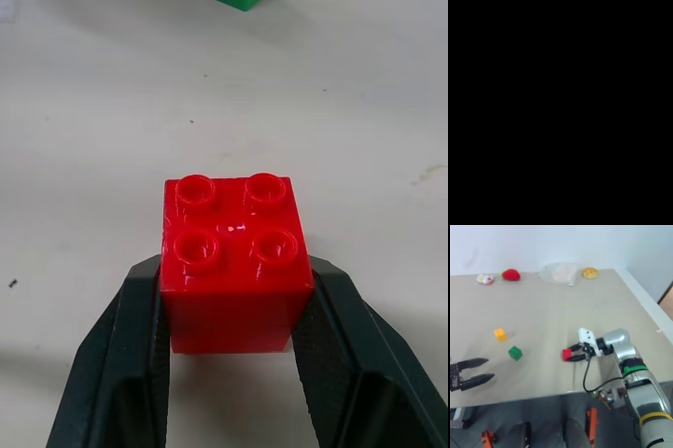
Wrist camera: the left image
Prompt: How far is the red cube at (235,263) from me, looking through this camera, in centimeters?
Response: around 7.5 cm

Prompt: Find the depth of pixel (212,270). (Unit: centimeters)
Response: around 7.4 cm

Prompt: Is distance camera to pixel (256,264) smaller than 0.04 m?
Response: no

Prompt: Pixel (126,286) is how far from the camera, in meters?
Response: around 0.073 m

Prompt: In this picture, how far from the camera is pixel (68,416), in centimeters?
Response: around 5.4 cm

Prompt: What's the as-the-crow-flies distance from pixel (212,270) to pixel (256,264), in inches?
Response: around 0.3 in

